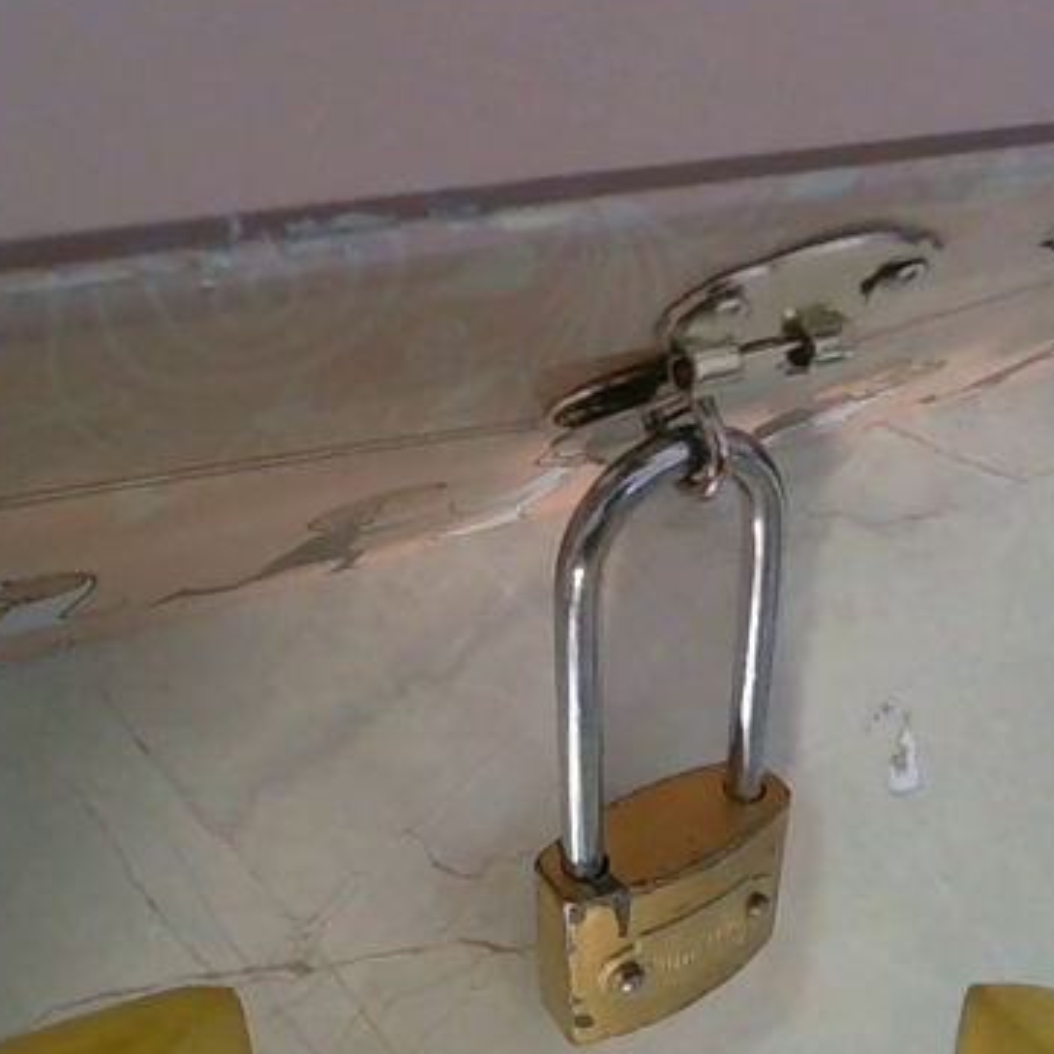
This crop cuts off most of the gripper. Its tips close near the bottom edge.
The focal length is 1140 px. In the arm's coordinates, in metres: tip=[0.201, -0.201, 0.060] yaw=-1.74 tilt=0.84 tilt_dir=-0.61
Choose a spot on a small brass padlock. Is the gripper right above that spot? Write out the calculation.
Small brass padlock: pixel (669, 921)
Spot straight below the gripper: (435, 1022)
Offset right in the image ≈ 0.019 m
Offset up in the image ≈ 0.011 m
Image right, in the arm's axes = (cos(yaw), sin(yaw)) = (cos(-1.74), sin(-1.74)) = (-0.168, -0.986)
Image up, in the arm's axes = (-sin(yaw), cos(yaw)) = (0.986, -0.168)
Move = offset right × image right + offset up × image up = 0.019 × (-0.168, -0.986) + 0.011 × (0.986, -0.168) = (0.008, -0.021) m
Target = tip + move = (0.201, -0.201) + (0.008, -0.021) = (0.209, -0.222) m
Length of the move = √(0.008² + (-0.021)²) = 0.022 m
Lined up (within 0.02 m)? 0.022 ≥ 0.02, so no
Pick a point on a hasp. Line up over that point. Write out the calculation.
Hasp: pixel (799, 312)
Spot straight below the gripper: (435, 1022)
Offset right in the image ≈ 0.002 m
Offset up in the image ≈ 0.052 m
Image right, in the arm's axes = (cos(yaw), sin(yaw)) = (cos(-1.74), sin(-1.74)) = (-0.168, -0.986)
Image up, in the arm's axes = (-sin(yaw), cos(yaw)) = (0.986, -0.168)
Move = offset right × image right + offset up × image up = 0.002 × (-0.168, -0.986) + 0.052 × (0.986, -0.168) = (0.051, -0.011) m
Target = tip + move = (0.201, -0.201) + (0.051, -0.011) = (0.252, -0.212) m
Length of the move = √(0.051² + (-0.011)²) = 0.052 m
Lined up to begin with (within 0.02 m)? 0.052 ≥ 0.02, so no
